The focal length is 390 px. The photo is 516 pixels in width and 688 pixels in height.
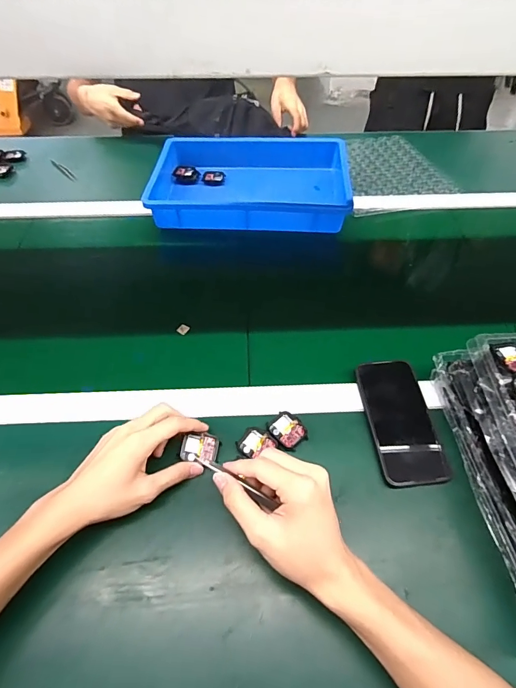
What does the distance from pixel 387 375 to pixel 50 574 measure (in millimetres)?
435

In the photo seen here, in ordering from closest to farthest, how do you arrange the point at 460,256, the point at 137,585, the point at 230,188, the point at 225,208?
the point at 137,585 → the point at 225,208 → the point at 230,188 → the point at 460,256

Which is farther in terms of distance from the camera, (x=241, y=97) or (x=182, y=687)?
(x=241, y=97)

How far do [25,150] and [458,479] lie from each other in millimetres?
1087

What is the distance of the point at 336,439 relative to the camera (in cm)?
47.5

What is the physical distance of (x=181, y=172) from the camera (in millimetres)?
817

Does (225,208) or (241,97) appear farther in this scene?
(241,97)

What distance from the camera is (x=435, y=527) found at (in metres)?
0.420

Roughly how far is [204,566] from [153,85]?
4.169 ft

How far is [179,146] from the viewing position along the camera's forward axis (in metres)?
0.820

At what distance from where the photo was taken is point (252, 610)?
374 mm

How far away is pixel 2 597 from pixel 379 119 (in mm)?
1462

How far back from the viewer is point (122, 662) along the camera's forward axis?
35.4cm

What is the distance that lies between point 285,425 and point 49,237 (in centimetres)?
58.9

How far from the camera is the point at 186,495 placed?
0.442 metres

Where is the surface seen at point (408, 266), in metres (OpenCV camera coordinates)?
(0.522, -0.267, 1.337)

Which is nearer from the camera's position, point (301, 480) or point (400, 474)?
point (301, 480)

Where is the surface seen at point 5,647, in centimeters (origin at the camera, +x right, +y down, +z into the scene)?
(-22.8, 27.5, 34.9)

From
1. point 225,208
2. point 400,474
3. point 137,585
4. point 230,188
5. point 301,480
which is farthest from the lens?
point 230,188

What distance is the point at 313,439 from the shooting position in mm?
474

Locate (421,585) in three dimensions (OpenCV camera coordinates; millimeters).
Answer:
(165, 243, 390)

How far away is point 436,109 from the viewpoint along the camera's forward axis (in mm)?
1207

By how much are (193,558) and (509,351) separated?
1.382ft
